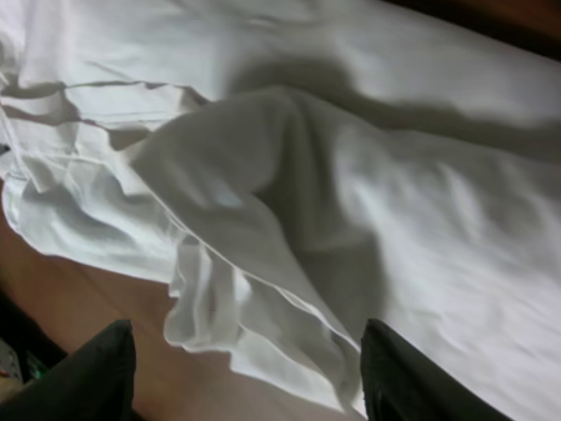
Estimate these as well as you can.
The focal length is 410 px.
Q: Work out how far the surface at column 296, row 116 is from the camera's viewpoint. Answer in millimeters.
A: 139 millimeters
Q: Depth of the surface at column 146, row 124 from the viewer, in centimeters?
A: 19.3 centimeters
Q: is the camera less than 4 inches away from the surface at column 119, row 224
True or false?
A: false
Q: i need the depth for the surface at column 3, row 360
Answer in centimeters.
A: 41.5 centimeters
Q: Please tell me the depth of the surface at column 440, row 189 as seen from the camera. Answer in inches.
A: 4.9 inches
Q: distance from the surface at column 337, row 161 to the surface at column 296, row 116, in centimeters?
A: 2.1 centimeters
